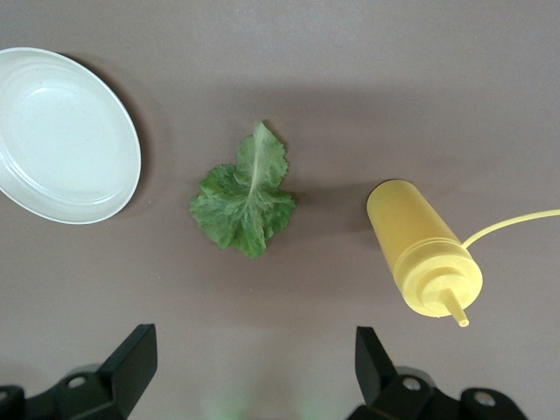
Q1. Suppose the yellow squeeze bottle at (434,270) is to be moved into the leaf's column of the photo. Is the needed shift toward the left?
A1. Yes.

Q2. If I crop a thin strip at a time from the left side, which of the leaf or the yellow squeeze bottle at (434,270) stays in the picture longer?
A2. The yellow squeeze bottle.

